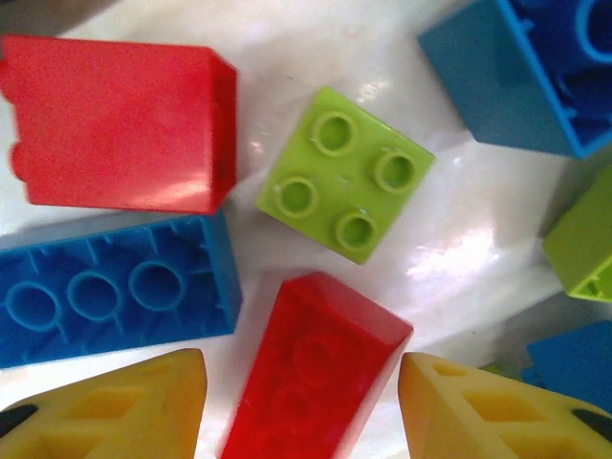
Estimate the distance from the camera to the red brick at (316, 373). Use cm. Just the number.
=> 8.7
